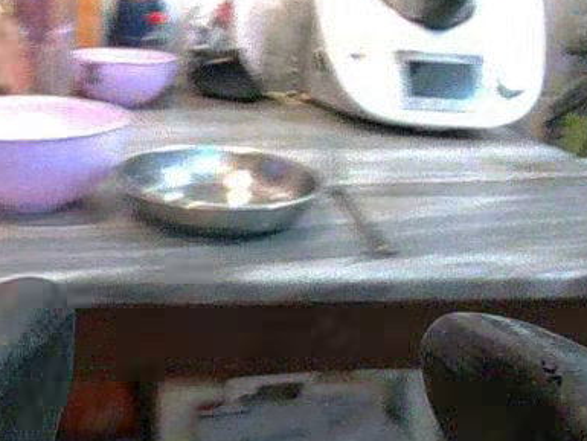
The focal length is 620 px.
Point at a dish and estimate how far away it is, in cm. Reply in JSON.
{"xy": [217, 188], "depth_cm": 50.2}
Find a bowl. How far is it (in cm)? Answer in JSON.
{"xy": [28, 145], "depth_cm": 39.7}
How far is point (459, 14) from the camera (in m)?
0.787
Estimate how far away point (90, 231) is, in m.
0.428
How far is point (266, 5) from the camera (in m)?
0.920
